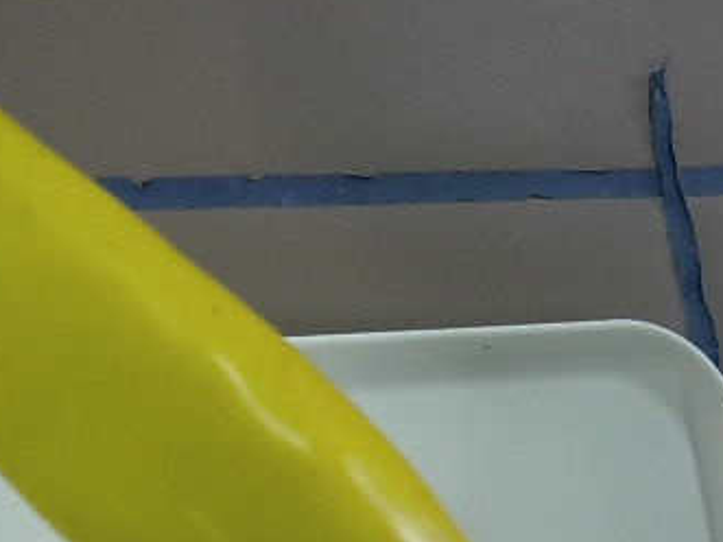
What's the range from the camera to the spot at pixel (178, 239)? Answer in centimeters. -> Looks like 28.4 cm.
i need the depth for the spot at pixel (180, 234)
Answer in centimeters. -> Close to 28.4 cm.
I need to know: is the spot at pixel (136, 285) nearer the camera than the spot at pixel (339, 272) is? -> Yes
